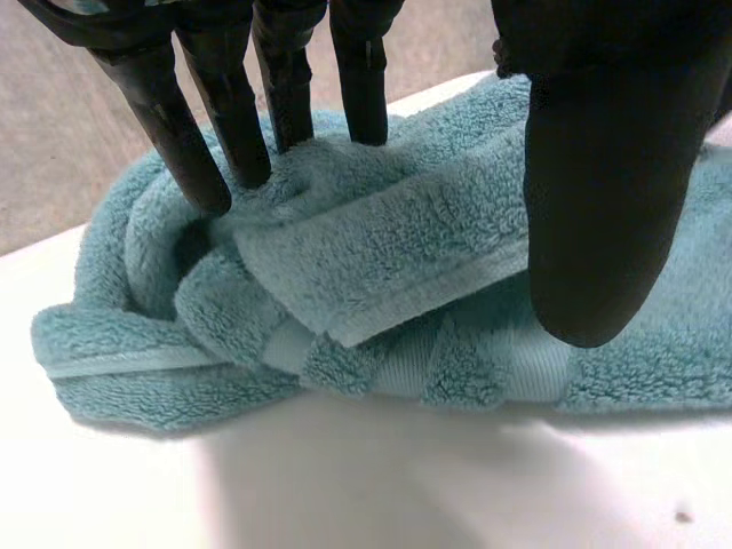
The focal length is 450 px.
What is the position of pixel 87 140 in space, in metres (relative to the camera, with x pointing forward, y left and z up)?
(0.578, 0.363, 0.180)

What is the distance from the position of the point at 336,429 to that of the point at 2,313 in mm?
365

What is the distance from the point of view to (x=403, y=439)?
293 millimetres

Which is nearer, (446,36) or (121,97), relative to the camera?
(121,97)

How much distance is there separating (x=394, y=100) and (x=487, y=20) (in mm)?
277

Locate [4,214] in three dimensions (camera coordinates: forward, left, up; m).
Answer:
(0.551, 0.450, 0.079)

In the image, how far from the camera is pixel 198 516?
263 millimetres

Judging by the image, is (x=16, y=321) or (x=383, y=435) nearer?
(x=383, y=435)

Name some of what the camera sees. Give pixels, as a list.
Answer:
- towel (378, 263)

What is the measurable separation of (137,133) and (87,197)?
4.29 inches

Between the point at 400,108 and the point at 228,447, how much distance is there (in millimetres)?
650

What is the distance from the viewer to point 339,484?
27.3cm

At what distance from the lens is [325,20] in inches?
27.92

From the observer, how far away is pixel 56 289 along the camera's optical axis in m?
0.460

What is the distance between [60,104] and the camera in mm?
552

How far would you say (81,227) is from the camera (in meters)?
0.588

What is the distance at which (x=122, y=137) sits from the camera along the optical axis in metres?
0.599

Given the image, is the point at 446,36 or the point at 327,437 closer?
the point at 327,437
